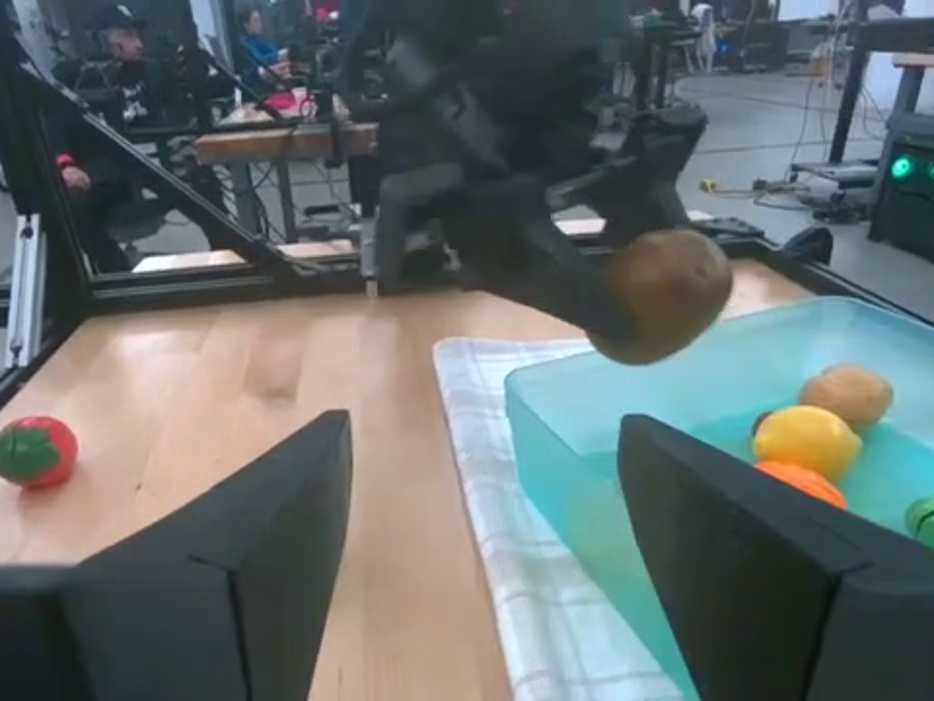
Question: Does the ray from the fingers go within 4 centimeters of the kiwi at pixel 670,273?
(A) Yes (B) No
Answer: (B) No

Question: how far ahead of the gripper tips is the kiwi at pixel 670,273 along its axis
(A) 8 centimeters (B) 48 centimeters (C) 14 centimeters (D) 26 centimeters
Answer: (C) 14 centimeters

